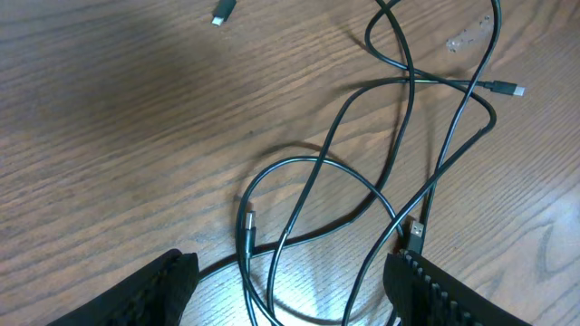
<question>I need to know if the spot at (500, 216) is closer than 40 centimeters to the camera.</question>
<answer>yes</answer>
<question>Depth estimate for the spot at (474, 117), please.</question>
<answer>30.7 centimeters</answer>
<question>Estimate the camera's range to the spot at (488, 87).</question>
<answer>31.4 centimeters</answer>
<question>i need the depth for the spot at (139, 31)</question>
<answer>22.9 centimeters</answer>
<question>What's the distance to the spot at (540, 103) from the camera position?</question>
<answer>33.4 centimeters</answer>
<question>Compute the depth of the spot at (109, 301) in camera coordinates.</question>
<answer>6.3 centimeters</answer>
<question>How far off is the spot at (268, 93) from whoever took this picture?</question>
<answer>25.1 centimeters</answer>
